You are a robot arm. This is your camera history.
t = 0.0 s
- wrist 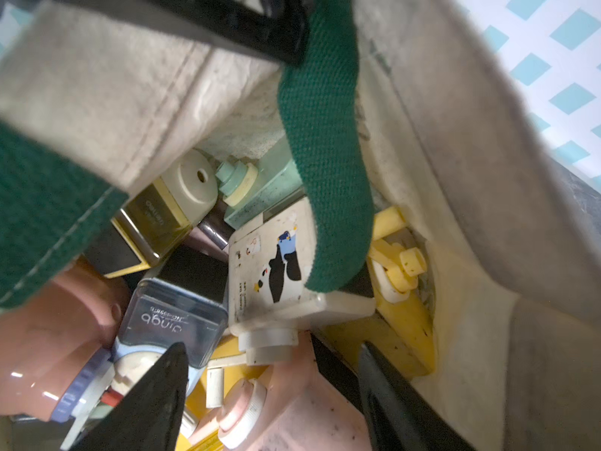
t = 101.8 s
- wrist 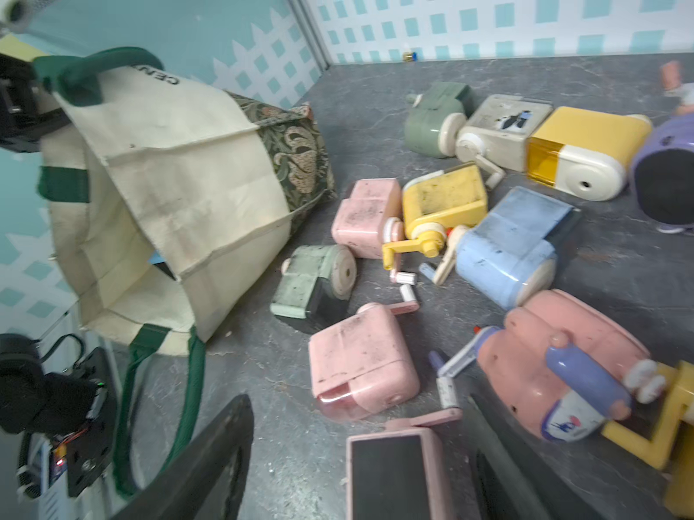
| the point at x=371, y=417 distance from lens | 26cm |
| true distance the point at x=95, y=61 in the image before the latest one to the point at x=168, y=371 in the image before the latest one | 9cm |
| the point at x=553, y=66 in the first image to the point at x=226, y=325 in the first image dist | 47cm |
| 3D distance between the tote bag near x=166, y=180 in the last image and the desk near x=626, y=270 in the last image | 43cm |
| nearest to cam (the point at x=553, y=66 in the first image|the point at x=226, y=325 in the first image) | the point at x=226, y=325 in the first image |
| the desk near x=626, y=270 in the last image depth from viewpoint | 24cm |
